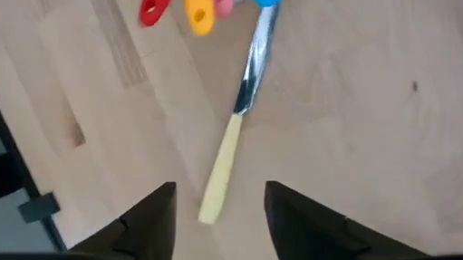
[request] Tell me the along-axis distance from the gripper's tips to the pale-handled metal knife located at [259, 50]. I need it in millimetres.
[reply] The approach-axis offset between the TCP and the pale-handled metal knife located at [259, 50] is 156mm.
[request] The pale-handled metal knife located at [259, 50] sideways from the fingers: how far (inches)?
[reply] Seen from the wrist camera, the pale-handled metal knife located at [259, 50] is offset from the fingertips by 1.8in to the right.
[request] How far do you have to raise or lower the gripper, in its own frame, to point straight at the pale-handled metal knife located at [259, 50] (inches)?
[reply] The TCP, moving up or down in gripper coordinates to center on the pale-handled metal knife located at [259, 50], needs to go 1.6in up.
